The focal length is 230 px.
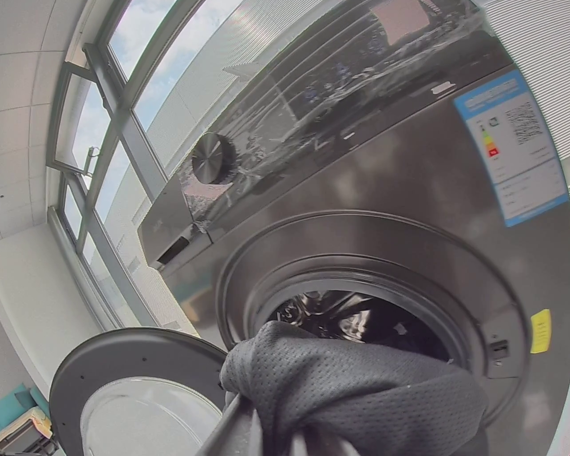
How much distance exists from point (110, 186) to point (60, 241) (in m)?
2.067

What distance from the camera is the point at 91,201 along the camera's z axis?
204.4cm

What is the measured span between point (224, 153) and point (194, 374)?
1.142 feet

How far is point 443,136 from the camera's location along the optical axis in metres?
0.155

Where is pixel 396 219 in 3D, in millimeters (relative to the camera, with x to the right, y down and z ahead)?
(98, -9, 195)

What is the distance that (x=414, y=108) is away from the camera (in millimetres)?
159

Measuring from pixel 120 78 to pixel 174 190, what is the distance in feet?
6.084

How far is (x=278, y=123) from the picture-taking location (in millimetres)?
210

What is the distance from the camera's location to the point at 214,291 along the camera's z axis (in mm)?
346

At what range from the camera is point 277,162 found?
0.221 meters

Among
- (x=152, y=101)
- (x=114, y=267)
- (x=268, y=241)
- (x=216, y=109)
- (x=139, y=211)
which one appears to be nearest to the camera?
(x=268, y=241)

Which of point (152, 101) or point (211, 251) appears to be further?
point (152, 101)

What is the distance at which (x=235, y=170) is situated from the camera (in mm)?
245

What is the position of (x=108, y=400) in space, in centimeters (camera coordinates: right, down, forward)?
(-29.4, 27.9, 25.1)

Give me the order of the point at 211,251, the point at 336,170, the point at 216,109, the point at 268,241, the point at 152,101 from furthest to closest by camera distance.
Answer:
the point at 152,101 → the point at 216,109 → the point at 211,251 → the point at 268,241 → the point at 336,170

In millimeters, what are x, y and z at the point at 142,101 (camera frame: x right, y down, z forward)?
(-971, -917, 1354)

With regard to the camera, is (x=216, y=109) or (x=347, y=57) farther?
(x=216, y=109)

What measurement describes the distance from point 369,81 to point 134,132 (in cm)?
173.9

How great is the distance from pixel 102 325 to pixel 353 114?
13.241 feet

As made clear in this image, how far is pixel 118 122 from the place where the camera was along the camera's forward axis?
133.0 cm

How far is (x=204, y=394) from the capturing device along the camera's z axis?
1.046 feet

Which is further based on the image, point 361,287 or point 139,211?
point 139,211

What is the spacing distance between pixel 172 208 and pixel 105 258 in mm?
2588
